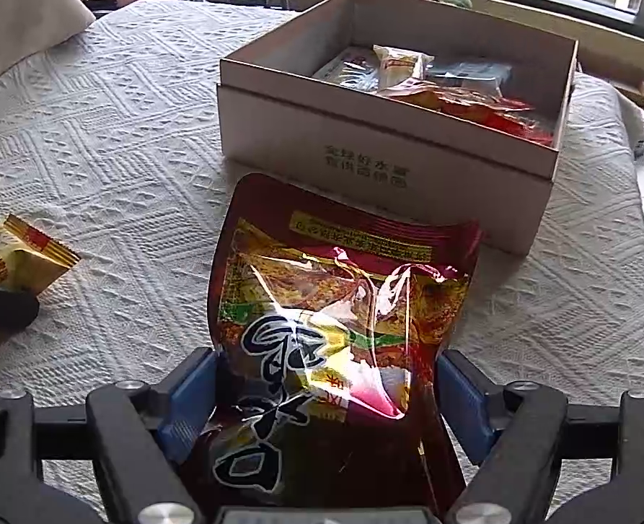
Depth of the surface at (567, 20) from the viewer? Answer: Roughly 66.9 inches.
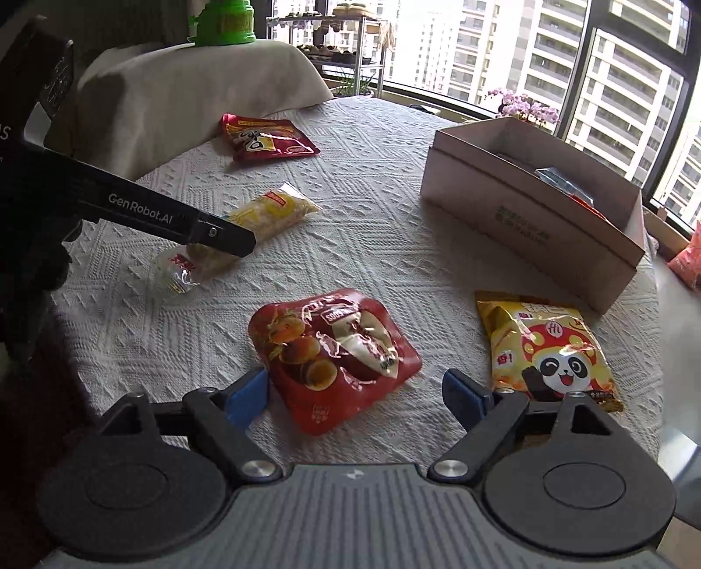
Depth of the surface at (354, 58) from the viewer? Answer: Roughly 66.4 inches.
